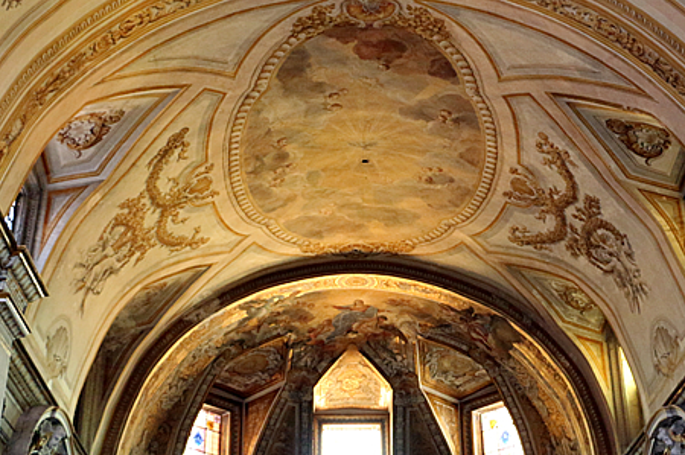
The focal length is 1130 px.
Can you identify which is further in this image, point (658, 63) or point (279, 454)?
point (279, 454)

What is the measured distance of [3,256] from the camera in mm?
12269

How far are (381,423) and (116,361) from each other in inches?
261

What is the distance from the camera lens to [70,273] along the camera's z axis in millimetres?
16286

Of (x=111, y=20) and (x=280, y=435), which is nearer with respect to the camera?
(x=111, y=20)

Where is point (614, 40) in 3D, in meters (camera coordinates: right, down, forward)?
(3.22, -2.22, 13.20)

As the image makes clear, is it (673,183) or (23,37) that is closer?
(23,37)

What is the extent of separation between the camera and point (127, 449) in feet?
67.4

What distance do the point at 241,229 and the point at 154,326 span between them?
255cm

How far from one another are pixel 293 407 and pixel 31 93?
12.9m

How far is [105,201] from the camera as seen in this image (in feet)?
52.9

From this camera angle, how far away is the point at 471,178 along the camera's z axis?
1792cm

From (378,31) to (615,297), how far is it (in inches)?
234

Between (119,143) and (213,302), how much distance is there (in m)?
5.89

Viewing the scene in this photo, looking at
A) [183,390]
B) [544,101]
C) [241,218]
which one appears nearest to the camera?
[544,101]

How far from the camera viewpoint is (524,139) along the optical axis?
645 inches

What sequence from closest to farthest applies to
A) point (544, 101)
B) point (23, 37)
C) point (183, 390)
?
point (23, 37) → point (544, 101) → point (183, 390)

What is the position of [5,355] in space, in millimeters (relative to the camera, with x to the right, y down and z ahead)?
(-3692, 1399, 12816)

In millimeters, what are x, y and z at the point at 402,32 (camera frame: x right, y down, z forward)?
(806, -2609, 15098)

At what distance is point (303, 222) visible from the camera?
64.8ft

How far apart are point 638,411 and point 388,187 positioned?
220 inches

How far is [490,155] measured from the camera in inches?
672

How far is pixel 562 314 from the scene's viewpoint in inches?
791
